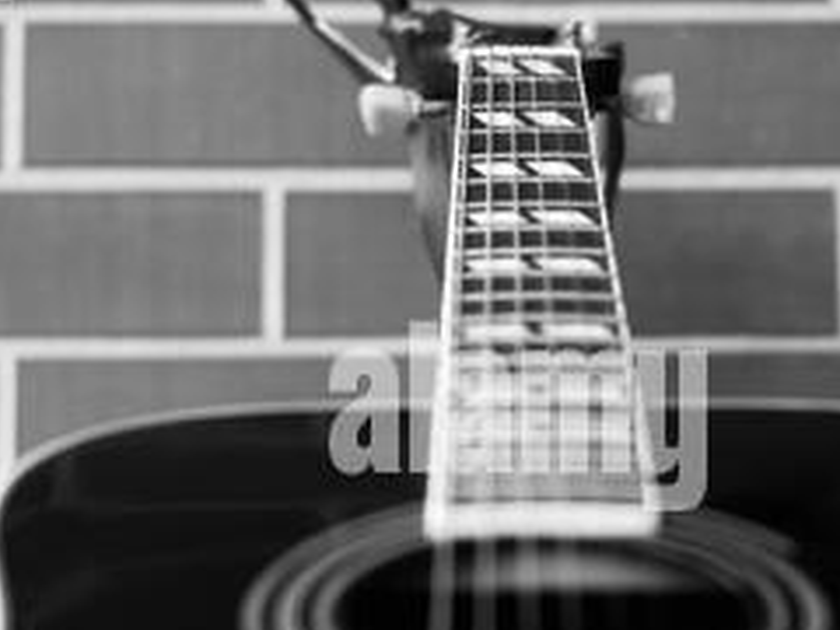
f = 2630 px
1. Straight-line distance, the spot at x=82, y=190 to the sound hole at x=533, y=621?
The distance is about 34.7 centimetres.
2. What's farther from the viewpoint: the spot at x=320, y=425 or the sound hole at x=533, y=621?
The spot at x=320, y=425, it's more distant.
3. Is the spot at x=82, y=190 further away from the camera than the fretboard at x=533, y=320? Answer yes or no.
yes
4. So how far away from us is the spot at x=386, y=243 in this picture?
It's about 91.1 centimetres away.
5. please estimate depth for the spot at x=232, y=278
It's roughly 90.7 centimetres from the lens.
